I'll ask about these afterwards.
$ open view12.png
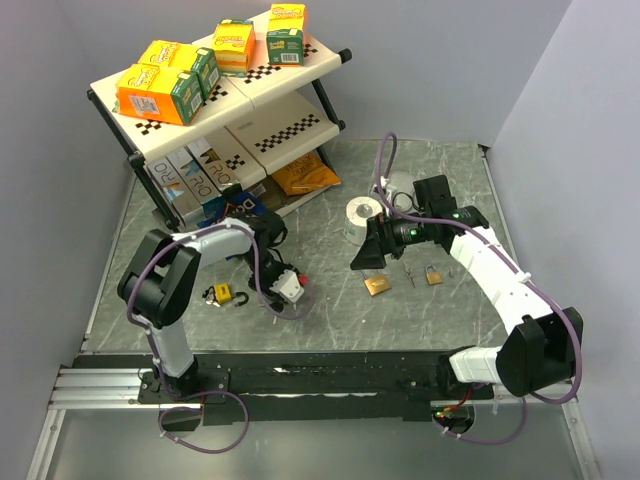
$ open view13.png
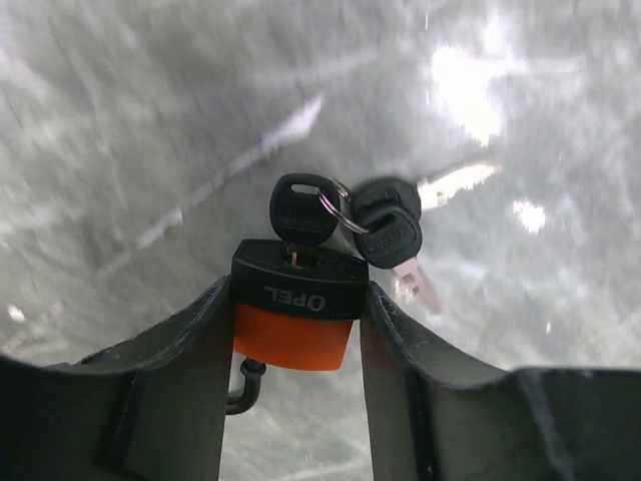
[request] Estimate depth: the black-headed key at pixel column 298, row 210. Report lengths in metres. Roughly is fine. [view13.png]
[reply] 0.13
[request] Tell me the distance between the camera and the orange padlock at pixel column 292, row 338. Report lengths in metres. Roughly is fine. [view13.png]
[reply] 0.13
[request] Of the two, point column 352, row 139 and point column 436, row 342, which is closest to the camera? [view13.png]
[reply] point column 436, row 342
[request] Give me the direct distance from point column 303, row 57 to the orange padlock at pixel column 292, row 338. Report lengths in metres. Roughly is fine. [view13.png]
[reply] 0.09
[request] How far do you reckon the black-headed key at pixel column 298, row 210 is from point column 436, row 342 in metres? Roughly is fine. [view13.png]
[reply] 0.06
